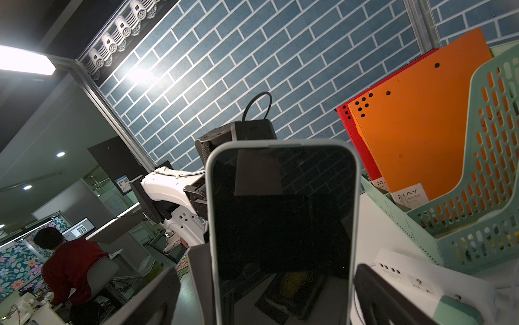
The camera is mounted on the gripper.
Question: How far would the fingers have to move in a straight line to touch the power strip @ (x=435, y=280)? Roughly is fine.
Answer: 36 centimeters

